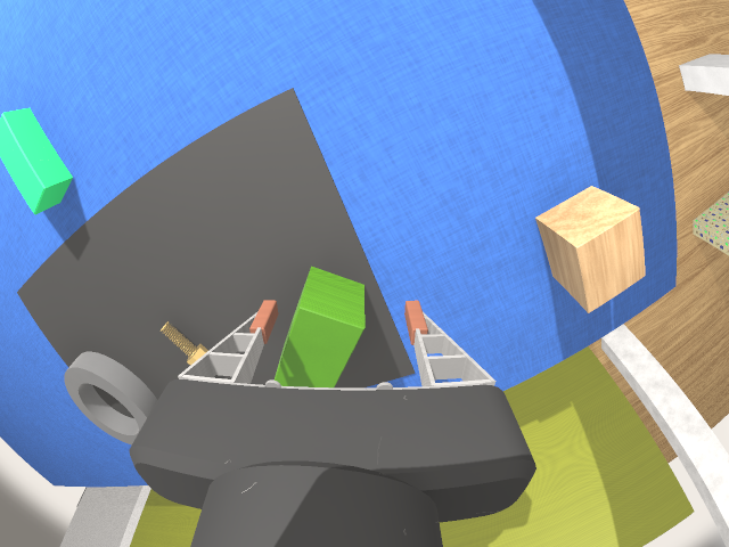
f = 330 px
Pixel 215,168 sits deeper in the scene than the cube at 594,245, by 2.6 centimeters.
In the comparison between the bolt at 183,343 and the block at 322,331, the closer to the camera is the block.
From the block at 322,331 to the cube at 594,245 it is 14.3 centimeters.
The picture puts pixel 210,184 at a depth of 16.6 centimeters.
